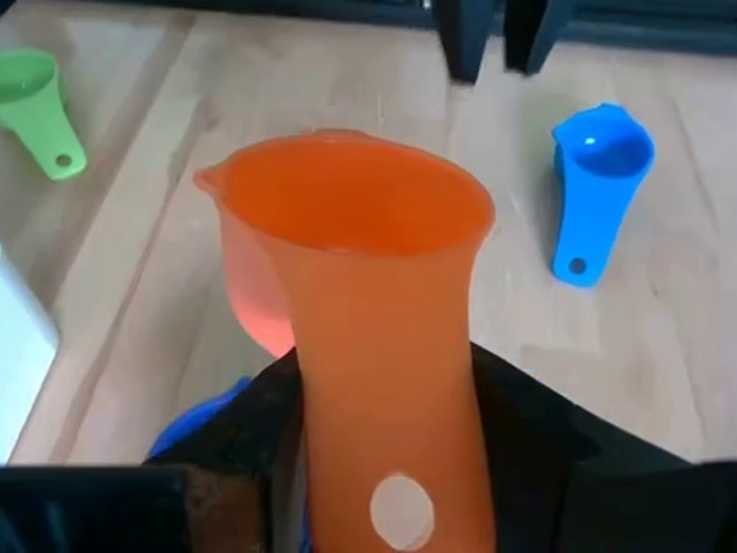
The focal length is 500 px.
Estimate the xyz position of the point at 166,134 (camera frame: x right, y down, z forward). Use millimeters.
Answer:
(-157, -110, 373)

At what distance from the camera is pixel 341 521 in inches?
3.10

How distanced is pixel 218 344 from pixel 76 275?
0.353 feet

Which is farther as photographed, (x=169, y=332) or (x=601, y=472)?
(x=169, y=332)

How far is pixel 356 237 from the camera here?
0.577 feet

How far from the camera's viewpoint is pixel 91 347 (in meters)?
0.275

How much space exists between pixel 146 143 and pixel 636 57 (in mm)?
429

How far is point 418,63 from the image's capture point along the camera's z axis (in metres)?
0.441

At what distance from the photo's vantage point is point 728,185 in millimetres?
384

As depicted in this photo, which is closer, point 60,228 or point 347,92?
point 60,228

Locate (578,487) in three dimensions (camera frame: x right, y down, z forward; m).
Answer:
(0.024, 0.024, 0.059)

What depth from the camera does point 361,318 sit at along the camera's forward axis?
10.0 centimetres

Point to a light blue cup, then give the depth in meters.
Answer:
(601, 154), 0.368 meters

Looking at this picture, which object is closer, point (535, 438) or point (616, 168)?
point (535, 438)

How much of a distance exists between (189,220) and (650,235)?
313mm

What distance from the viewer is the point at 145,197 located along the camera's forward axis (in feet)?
1.107

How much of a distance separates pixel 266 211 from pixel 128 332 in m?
0.177

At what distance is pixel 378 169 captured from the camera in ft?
0.562
